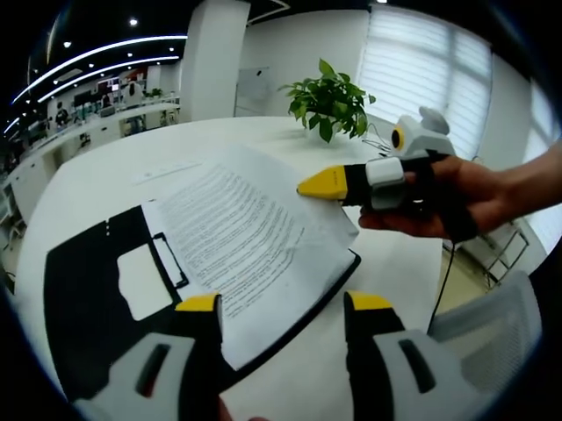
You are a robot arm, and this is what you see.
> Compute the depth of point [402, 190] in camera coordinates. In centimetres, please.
Approximately 13.8 centimetres
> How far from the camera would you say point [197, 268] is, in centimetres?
Approximately 19.3 centimetres
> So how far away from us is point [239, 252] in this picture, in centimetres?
Approximately 22.2 centimetres
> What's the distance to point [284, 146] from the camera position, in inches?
Approximately 25.2 inches
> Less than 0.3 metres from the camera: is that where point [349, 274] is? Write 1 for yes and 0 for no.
1
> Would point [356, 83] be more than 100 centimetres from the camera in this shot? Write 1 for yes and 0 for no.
1
